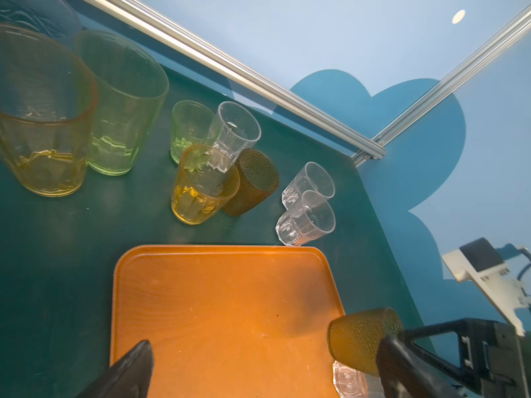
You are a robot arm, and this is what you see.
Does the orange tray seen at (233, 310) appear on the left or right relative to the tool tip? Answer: left
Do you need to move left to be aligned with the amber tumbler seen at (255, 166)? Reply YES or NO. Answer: YES
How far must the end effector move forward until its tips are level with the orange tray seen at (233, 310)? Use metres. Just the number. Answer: 0.170
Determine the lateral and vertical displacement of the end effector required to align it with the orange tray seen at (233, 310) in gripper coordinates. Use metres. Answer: 0.043 to the left / 0.164 down
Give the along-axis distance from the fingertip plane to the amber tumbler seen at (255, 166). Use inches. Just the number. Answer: 10.9
